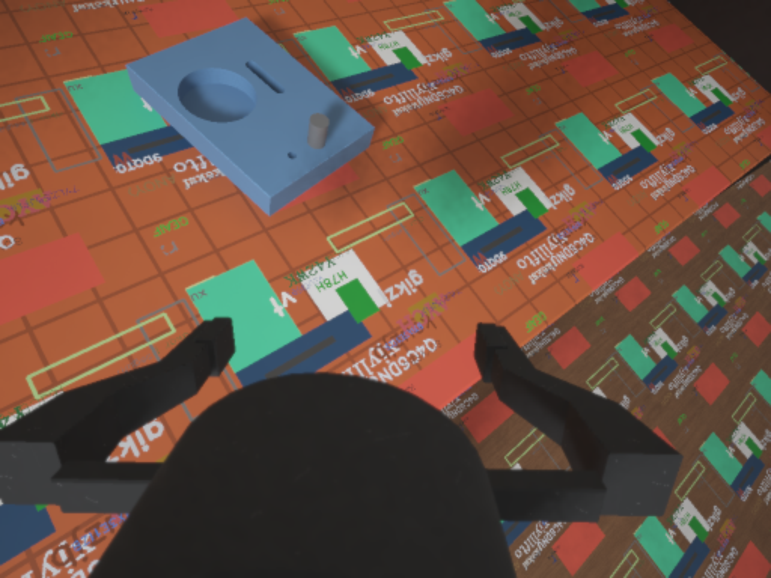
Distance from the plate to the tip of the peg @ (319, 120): 0.02 m
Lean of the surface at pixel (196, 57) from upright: 90°
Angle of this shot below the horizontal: 61°
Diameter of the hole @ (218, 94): 0.05 m
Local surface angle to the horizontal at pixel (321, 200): 0°
